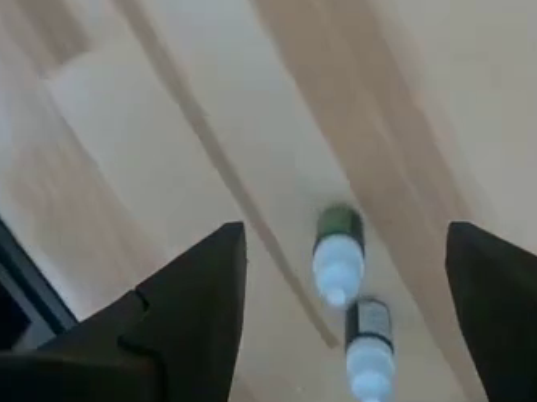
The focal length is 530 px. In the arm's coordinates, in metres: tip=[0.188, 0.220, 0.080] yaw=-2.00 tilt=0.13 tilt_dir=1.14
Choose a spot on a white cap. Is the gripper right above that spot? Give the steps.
White cap: pixel (339, 262)
Going straight down, the gripper lands at: (358, 113)
Gap right in the image ~ -0.004 m
Gap up in the image ~ -0.041 m
Image right, in the arm's axes = (cos(yaw), sin(yaw)) = (cos(-2.00), sin(-2.00)) = (-0.416, -0.909)
Image up, in the arm's axes = (-sin(yaw), cos(yaw)) = (0.909, -0.416)
Move = gap right * image right + gap up * image up = -0.004 * (-0.416, -0.909) + (-0.041) * (0.909, -0.416) = (-0.036, 0.021) m
Target = tip + move = (0.188, 0.220) + (-0.036, 0.021) = (0.152, 0.241) m
Distance to move = sqrt((-0.036)**2 + 0.021**2) = 0.042 m
Lined up (within 0.02 m)? 0.042 >= 0.02, so no
